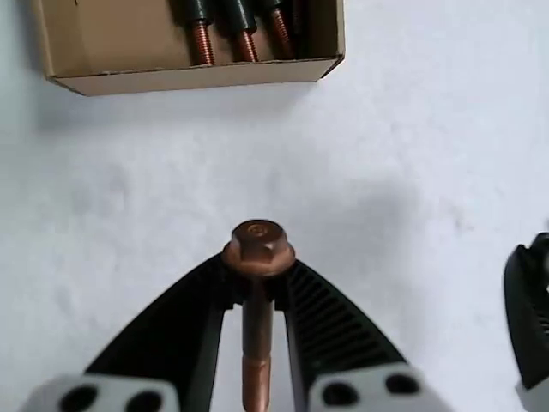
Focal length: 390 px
Input: The copper bolt at x=258, y=249 vs point x=541, y=361: is the first one farther from the camera?
Output: No
Input: how far is it the box at x=198, y=76 to the copper bolt at x=258, y=249
Use m.
Output: 0.146
Input: Is the separation between the box at x=198, y=76 and the camera under 0.6 m?
Output: Yes
Input: Estimate how far from the lens point x=62, y=243 is. Use m.
Output: 0.252
Input: What's the straight distance from point x=486, y=148 over to point x=62, y=243? Use m.
Output: 0.303
Input: Give me the range from the camera to point x=163, y=392. Use m.
Output: 0.072
